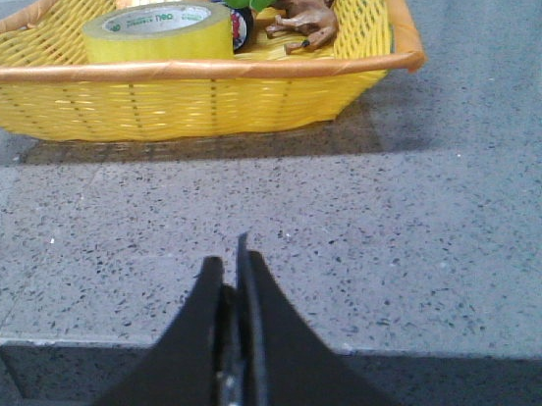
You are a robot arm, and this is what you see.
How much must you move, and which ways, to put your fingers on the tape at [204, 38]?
That's 19 mm to the left, 32 mm up and 242 mm forward.
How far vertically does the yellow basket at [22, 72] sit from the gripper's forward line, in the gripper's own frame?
Moving 21 mm up aligns it.
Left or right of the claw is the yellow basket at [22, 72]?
Left, no doubt.
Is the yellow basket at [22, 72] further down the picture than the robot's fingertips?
No.
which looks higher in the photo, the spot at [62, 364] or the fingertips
The fingertips are higher in the photo.
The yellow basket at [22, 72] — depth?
Around 271 mm.
